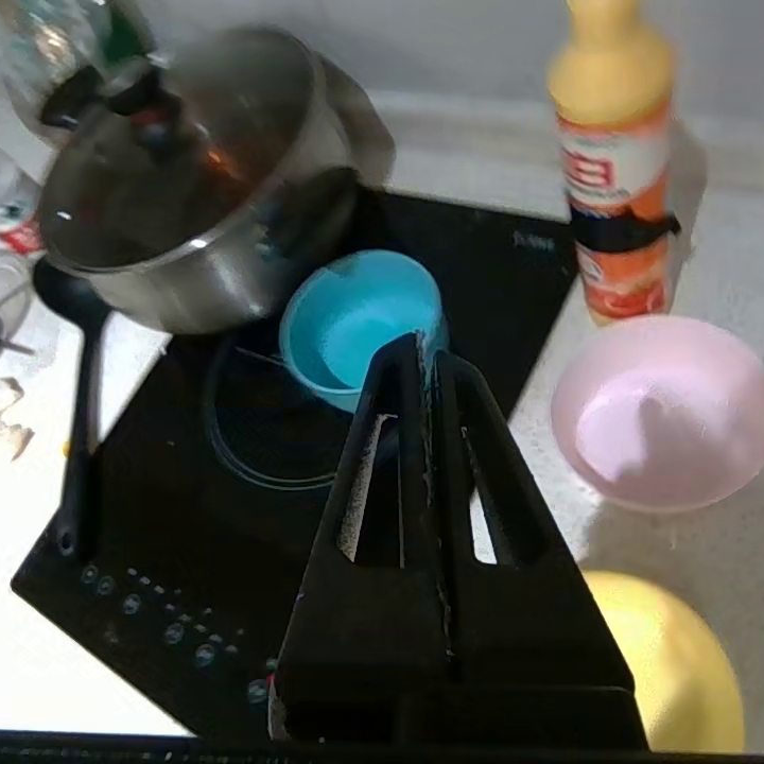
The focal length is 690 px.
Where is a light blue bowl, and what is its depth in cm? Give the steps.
Pixel: (357, 324)
Opposite edges: (287, 371), (432, 277)
Span in the image = sqrt((432 - 287)^2 + (371 - 277)^2) = 173 px
True span ≈ 12.0 cm
Distance from the camera = focal length * true span / span in the image = 690 * 12.0 / 173 = 47.9 cm
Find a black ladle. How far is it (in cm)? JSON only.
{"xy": [80, 413], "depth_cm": 58.5}
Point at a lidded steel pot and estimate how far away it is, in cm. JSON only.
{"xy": [192, 179], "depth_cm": 54.4}
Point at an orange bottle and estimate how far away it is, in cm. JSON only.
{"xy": [617, 159], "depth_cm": 33.7}
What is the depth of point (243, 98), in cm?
54.6
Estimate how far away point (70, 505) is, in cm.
53.5
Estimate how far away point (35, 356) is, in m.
0.658
